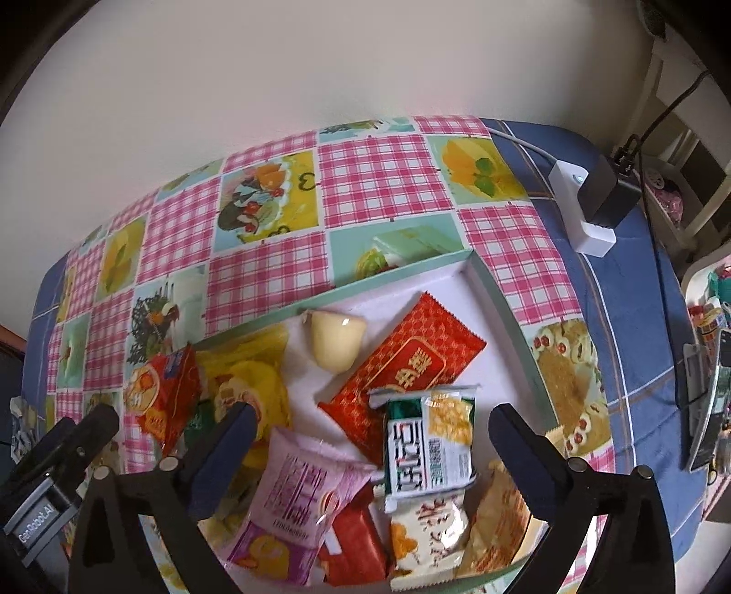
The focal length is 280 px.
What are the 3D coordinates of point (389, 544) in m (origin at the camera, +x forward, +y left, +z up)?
(0.144, -0.013, -0.149)

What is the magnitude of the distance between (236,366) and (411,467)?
12.3 cm

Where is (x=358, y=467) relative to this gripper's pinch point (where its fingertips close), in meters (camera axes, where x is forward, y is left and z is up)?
(0.020, 0.008, -0.049)

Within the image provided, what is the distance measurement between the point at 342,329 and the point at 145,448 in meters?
0.243

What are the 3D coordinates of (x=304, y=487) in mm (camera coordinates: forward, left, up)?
(123, 34, -85)

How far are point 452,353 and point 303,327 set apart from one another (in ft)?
0.376

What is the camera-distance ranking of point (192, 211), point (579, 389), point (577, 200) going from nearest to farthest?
1. point (579, 389)
2. point (577, 200)
3. point (192, 211)

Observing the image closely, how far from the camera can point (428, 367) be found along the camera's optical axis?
18.9 centimetres

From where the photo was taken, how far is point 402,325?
201mm

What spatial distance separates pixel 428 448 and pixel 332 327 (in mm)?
94

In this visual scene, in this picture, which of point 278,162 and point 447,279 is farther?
point 278,162

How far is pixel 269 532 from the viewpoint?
10.7 cm

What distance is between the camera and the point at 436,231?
241mm

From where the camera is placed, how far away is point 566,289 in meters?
0.210

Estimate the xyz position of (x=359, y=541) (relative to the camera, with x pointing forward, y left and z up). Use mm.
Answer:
(138, 7, -139)

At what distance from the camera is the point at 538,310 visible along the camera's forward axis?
206mm

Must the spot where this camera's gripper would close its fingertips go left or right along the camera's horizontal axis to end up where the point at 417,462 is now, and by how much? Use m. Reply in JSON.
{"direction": "right", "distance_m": 0.026}

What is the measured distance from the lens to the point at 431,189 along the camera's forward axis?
25.9cm

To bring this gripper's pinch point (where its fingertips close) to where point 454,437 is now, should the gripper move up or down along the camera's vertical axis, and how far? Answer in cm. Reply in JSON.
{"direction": "down", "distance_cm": 2.9}

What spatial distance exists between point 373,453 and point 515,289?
0.173 meters

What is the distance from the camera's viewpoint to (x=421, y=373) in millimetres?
187

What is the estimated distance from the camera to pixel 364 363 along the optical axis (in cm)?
19.4

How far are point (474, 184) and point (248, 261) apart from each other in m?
0.245

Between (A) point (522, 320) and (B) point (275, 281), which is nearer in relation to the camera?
(A) point (522, 320)

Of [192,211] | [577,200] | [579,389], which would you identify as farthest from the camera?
[192,211]

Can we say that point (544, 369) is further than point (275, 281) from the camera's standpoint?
No

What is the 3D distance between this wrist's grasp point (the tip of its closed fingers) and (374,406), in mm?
41
